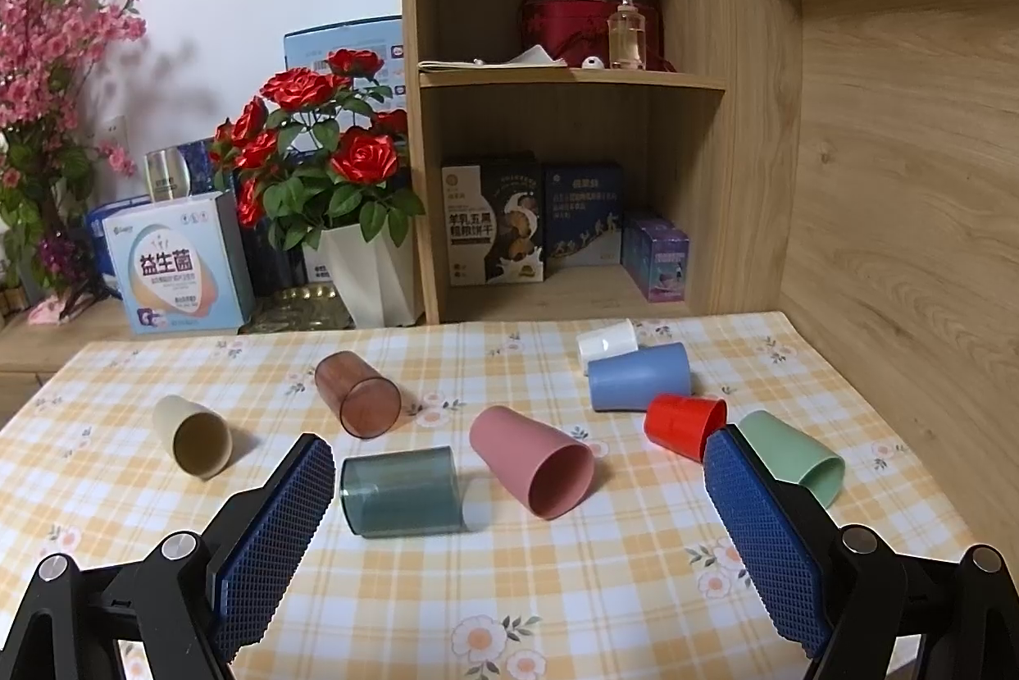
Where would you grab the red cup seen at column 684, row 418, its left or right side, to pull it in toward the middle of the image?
left
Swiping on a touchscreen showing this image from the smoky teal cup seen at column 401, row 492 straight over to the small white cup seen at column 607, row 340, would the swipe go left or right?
right
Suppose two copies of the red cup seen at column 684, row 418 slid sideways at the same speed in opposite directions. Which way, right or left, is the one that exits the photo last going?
left
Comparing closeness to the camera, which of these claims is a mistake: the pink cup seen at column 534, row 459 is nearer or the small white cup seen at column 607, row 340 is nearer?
the small white cup is nearer
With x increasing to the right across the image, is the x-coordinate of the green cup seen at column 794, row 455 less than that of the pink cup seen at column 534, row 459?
no
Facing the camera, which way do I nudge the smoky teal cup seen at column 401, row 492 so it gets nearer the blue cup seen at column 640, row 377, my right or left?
left
